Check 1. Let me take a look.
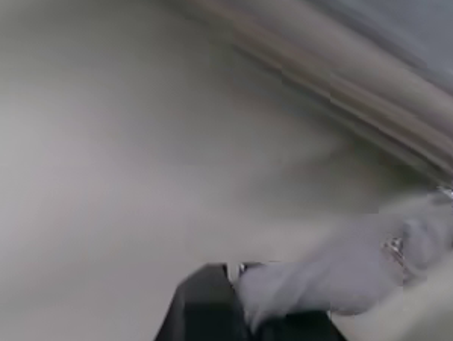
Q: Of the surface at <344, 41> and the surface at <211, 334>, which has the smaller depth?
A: surface at <211, 334>
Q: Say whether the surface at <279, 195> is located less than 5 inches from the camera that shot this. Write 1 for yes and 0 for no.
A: 1
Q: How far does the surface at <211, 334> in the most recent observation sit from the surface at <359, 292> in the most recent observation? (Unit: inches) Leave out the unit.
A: 0.8
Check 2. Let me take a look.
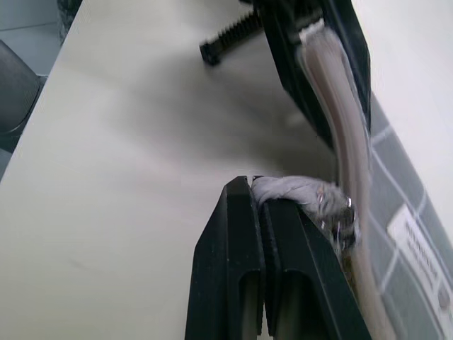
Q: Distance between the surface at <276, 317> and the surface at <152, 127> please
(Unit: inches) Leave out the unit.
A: 3.8
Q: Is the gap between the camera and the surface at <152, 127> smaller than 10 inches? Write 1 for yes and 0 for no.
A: 1
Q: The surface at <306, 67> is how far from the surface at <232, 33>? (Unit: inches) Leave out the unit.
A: 2.2
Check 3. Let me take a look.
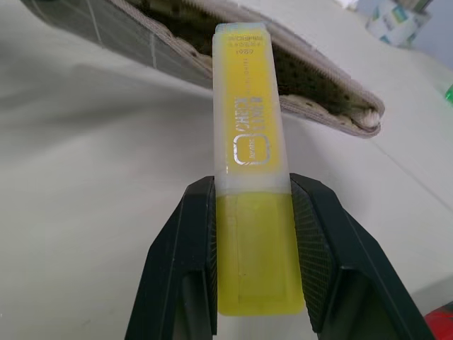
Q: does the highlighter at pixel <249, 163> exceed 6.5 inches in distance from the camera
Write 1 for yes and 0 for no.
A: 0
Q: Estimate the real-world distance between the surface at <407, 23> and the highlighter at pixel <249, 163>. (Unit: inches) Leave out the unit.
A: 22.1
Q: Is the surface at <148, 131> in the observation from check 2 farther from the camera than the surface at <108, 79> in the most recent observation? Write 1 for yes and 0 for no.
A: 0
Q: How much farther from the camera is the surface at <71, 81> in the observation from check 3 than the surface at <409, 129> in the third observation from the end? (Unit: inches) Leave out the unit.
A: 4.4
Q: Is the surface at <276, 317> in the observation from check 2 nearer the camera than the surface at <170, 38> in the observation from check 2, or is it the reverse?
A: surface at <276, 317> in the observation from check 2
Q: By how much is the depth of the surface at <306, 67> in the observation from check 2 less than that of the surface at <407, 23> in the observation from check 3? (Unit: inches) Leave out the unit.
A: 15.1
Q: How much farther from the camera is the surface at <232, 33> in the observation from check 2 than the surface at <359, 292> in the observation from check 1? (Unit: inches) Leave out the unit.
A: 2.4
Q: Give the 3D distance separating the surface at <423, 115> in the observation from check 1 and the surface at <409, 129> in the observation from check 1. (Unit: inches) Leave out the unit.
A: 0.1
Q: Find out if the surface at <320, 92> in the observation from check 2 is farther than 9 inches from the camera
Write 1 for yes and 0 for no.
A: 0
